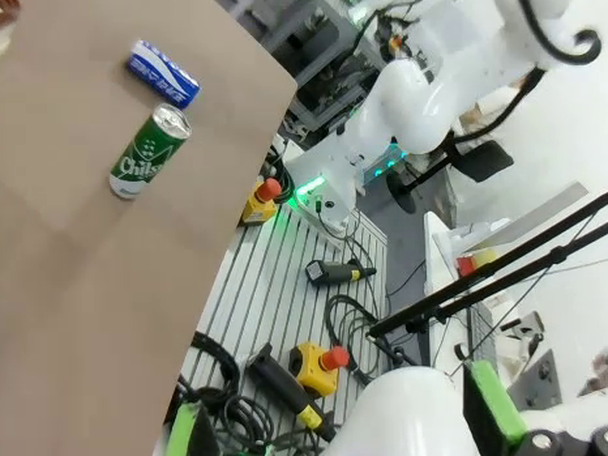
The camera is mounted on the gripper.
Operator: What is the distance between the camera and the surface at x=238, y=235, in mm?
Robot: 844
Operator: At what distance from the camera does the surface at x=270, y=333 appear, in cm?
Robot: 79.1
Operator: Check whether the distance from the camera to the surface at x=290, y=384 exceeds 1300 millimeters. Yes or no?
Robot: No
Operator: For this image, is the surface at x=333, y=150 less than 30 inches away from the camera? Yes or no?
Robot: No
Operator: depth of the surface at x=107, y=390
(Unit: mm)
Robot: 464
